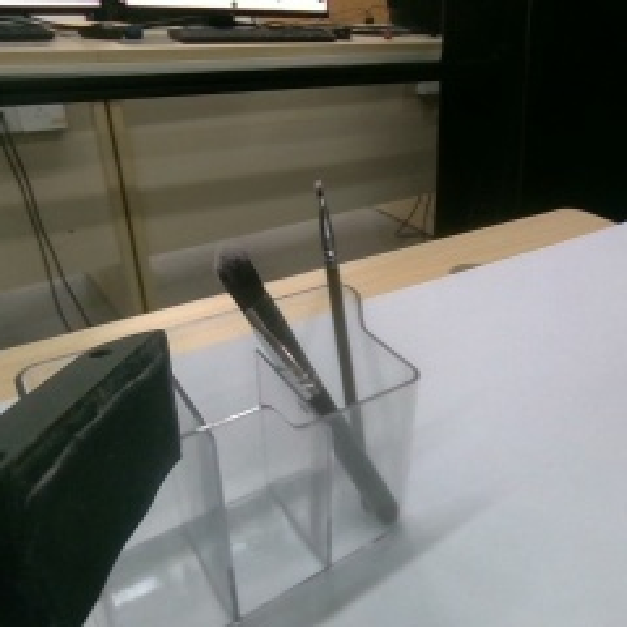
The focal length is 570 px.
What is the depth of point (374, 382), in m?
0.241
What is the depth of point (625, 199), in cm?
125.5
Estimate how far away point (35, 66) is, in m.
1.068
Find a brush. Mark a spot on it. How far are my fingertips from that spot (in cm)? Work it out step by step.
Where the fingertips would meet: pixel (435, 351), depth ≈ 11.4 cm
Brush: pixel (233, 267), depth ≈ 21.0 cm
Ahead = object depth - fingertip depth = 21.0 - 11.4 = 9.6 cm
Right of the fingertips ≈ -6.7 cm
Down from the fingertips ≈ -2.5 cm
Straight-line distance = sqrt(ahead^2 + right^2 + down^2) = sqrt(9.6^2 + (-6.7)^2 + (-2.5)^2) = 12.0 cm
